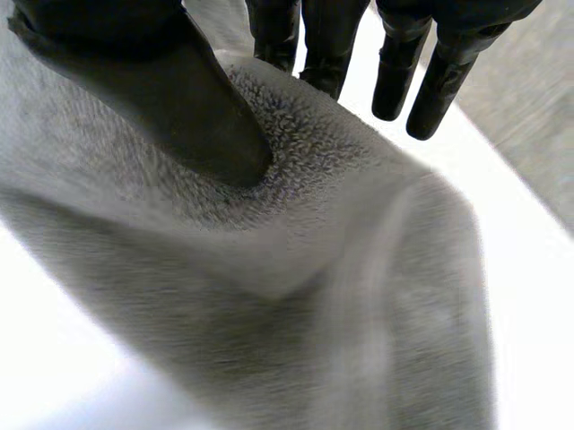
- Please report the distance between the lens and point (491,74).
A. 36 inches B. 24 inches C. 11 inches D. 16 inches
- B. 24 inches
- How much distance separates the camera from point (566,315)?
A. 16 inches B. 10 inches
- A. 16 inches
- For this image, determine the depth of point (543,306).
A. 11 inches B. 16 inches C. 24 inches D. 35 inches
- B. 16 inches
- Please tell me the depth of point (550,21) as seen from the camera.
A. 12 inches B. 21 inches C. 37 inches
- B. 21 inches
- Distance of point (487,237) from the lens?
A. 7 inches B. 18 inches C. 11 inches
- B. 18 inches
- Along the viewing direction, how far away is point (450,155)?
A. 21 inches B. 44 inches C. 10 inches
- A. 21 inches
